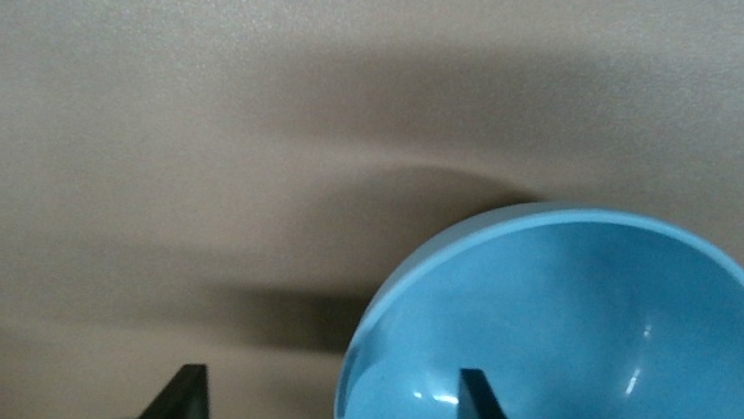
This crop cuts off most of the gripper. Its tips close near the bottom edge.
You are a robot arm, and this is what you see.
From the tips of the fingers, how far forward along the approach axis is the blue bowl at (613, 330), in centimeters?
2.4
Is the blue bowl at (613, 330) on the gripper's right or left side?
right
